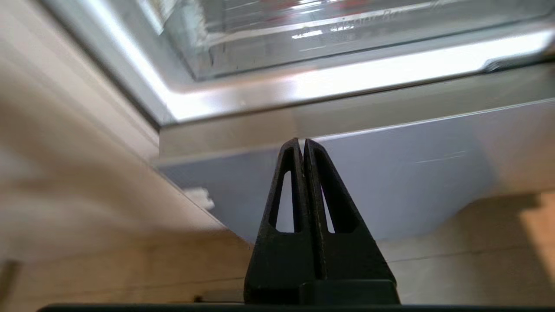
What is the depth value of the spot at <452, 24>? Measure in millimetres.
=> About 346 mm from the camera.
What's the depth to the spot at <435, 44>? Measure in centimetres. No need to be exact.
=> Approximately 35 cm.
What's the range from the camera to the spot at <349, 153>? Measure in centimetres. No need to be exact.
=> Around 40 cm.
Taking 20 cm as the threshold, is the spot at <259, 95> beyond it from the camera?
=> yep
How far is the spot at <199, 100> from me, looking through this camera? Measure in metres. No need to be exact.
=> I'd say 0.39 m.
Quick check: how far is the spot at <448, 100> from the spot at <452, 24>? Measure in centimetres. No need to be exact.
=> roughly 9 cm
